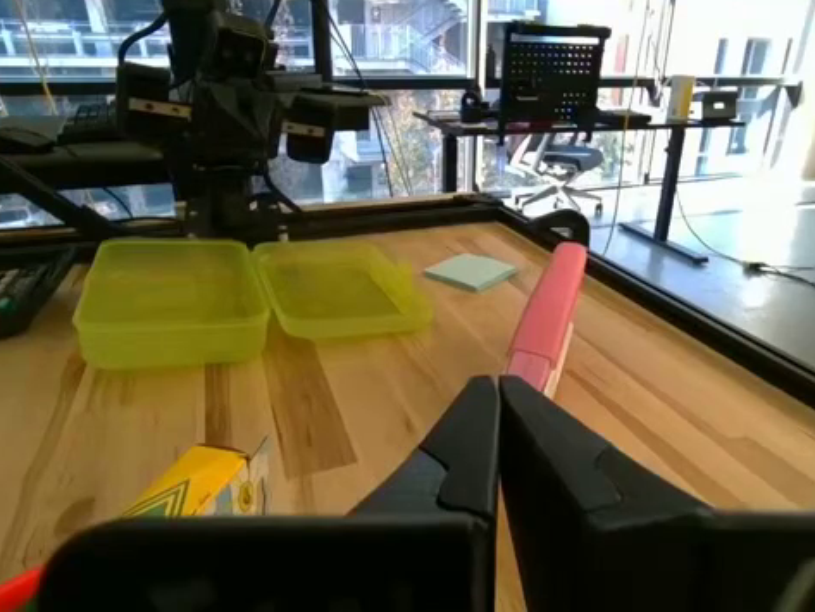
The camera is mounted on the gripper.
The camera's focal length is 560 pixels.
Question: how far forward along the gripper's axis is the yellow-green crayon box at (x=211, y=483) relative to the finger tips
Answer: 8.7 centimetres forward.

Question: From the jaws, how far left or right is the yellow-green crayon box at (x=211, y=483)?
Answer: It's 10.6 centimetres to the left.

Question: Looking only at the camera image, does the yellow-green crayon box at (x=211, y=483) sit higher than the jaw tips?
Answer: No.

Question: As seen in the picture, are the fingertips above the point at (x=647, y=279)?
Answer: No.

